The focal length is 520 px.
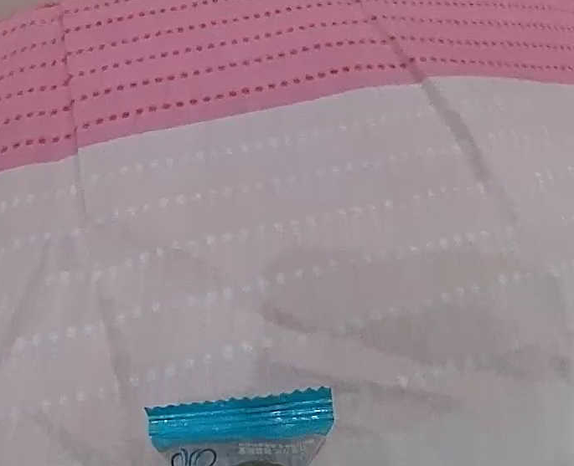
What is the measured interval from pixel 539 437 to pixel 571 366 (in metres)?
0.027

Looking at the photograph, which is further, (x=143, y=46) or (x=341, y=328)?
(x=143, y=46)

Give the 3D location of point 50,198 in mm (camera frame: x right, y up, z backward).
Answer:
(-84, 16, -174)

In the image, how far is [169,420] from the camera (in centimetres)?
11.0

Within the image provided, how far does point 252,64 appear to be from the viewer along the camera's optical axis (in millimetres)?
218

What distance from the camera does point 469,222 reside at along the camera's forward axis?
169mm

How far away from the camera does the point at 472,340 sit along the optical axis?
14.4cm

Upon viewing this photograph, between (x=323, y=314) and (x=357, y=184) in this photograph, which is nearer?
(x=323, y=314)

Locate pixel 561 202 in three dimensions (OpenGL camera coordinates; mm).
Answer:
(103, 17, -177)

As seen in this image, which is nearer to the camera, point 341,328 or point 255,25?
point 341,328

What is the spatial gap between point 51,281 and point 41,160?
5.9cm

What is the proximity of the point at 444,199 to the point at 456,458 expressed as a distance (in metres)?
0.088

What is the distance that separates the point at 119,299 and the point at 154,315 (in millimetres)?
13

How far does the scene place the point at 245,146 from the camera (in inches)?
7.40

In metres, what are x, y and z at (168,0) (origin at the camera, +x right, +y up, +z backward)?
(-0.057, 0.126, -0.249)

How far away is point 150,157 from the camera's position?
7.26 inches

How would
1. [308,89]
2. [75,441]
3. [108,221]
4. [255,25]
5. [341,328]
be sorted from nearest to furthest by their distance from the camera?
[75,441] < [341,328] < [108,221] < [308,89] < [255,25]

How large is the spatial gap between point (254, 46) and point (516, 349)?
0.167 metres

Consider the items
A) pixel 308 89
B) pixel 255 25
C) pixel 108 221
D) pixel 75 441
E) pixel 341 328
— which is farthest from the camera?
pixel 255 25

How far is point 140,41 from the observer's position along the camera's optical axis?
0.230 meters

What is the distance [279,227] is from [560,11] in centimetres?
25.0

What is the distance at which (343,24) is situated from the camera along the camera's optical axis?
23.6 centimetres

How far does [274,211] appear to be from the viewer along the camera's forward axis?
0.170 meters
